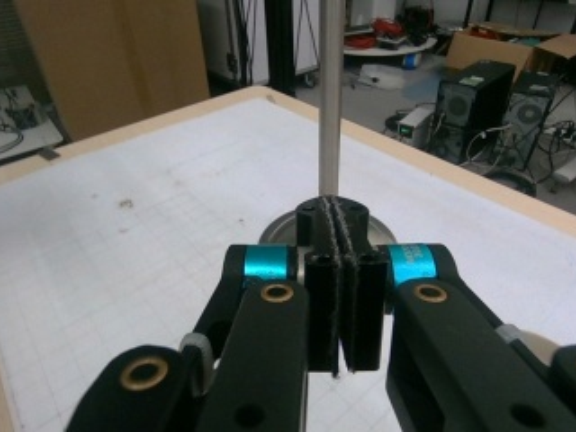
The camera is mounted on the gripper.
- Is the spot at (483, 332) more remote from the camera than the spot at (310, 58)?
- No.
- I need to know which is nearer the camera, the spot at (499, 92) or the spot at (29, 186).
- The spot at (29, 186).
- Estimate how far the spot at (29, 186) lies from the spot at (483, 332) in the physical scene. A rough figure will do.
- 62 centimeters.
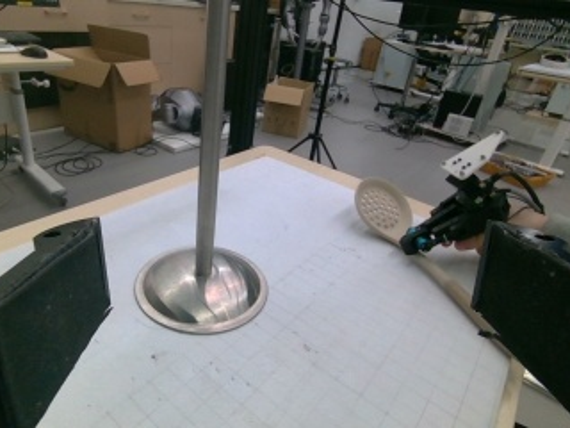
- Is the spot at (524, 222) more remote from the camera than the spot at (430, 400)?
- Yes.
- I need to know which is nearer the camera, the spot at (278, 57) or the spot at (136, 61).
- The spot at (136, 61).
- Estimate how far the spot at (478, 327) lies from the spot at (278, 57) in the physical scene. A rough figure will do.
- 359 centimeters.
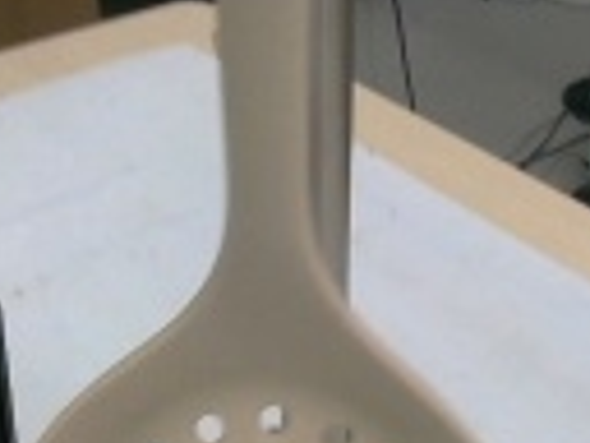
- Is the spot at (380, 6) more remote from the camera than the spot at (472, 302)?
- Yes.
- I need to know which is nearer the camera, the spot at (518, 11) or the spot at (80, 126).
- The spot at (80, 126).
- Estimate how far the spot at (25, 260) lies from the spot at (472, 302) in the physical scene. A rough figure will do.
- 21 centimeters.
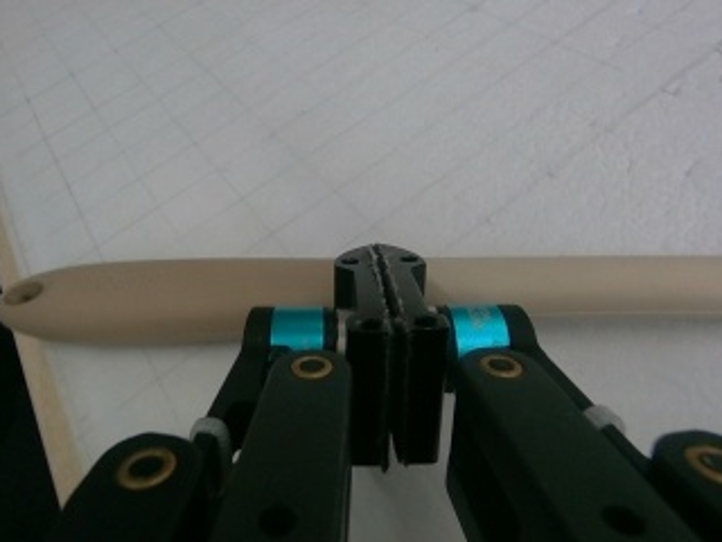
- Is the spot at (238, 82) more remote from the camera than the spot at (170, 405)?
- Yes.
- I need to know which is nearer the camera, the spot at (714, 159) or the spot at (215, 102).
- The spot at (714, 159).
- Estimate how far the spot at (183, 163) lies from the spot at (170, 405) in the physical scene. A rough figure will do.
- 9 centimeters.
